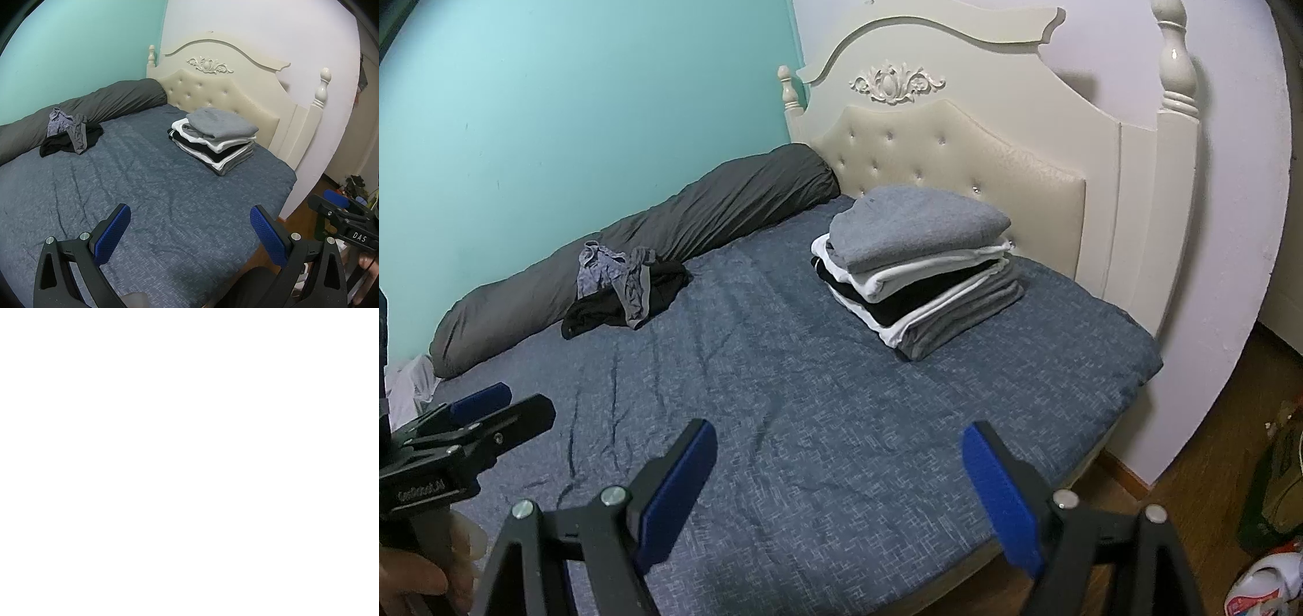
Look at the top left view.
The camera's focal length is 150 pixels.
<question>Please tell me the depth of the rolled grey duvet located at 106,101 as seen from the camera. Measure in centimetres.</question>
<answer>~85.3 centimetres</answer>
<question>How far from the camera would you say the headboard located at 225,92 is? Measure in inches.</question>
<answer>~30.9 inches</answer>
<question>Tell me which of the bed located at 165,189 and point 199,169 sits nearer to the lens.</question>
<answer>the bed located at 165,189</answer>
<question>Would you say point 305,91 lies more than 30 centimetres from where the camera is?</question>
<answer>yes</answer>
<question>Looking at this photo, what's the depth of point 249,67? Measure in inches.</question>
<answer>~24.5 inches</answer>
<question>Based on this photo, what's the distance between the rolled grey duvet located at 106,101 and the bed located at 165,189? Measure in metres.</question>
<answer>~0.798 metres</answer>
